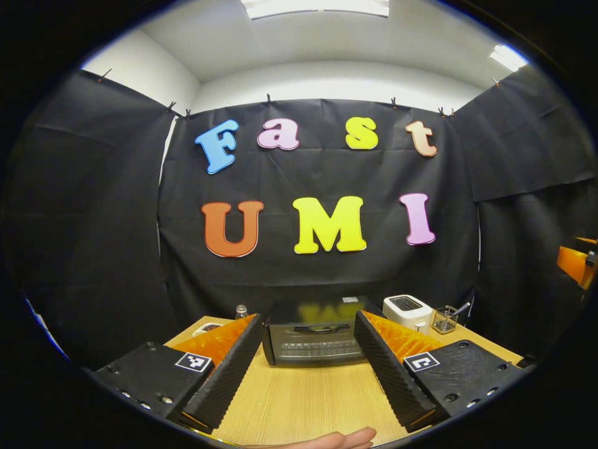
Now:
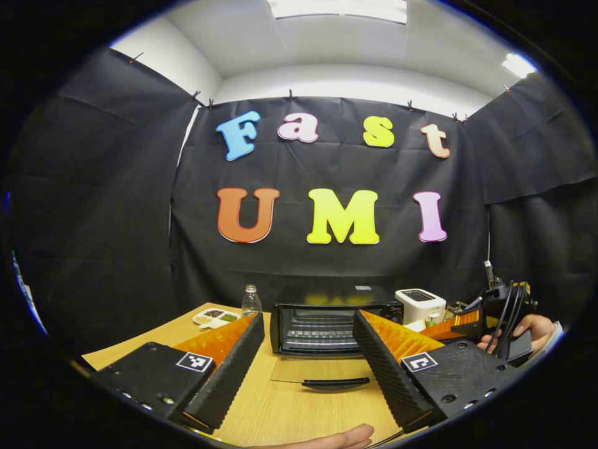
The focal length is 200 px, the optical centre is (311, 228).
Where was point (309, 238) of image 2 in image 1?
[296, 249]
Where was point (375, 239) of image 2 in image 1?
[362, 246]
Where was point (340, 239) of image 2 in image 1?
[328, 248]
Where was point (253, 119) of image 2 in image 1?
[231, 128]
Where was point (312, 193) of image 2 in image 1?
[296, 203]
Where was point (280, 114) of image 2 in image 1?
[258, 121]
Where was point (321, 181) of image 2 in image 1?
[305, 190]
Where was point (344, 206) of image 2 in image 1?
[329, 213]
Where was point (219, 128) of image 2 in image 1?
[198, 140]
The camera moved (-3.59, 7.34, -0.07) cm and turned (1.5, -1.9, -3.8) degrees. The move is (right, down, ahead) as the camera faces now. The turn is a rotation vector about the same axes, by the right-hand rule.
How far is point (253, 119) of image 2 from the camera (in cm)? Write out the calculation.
Same point in image 1: (231, 128)
Lens distortion: too large to triangulate
Depth ≈ 94.0 cm
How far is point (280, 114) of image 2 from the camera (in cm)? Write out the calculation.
Same point in image 1: (258, 121)
Lens distortion: too large to triangulate
Depth ≈ 95.4 cm
